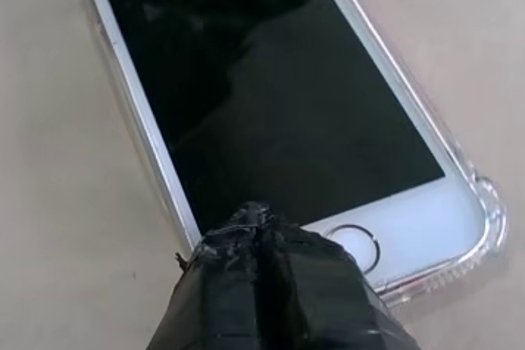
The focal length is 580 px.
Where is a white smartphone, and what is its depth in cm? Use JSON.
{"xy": [247, 46], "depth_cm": 12.9}
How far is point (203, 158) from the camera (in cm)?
11.9
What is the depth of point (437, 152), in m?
0.117
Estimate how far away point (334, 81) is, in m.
0.125
